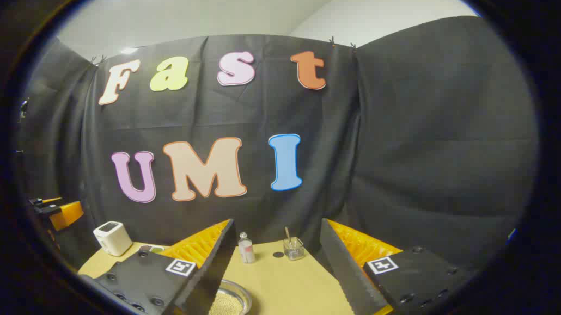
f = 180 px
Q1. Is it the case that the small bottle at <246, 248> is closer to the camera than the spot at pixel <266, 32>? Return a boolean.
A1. true

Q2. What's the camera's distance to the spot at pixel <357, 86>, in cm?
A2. approximately 105.2 centimetres

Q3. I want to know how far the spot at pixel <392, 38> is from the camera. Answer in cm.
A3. approximately 64.6 centimetres

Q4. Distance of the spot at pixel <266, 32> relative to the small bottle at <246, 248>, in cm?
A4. approximately 367.3 centimetres

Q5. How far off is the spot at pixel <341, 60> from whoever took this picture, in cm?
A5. approximately 100.7 centimetres

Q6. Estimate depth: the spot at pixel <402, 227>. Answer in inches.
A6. approximately 26.1 inches

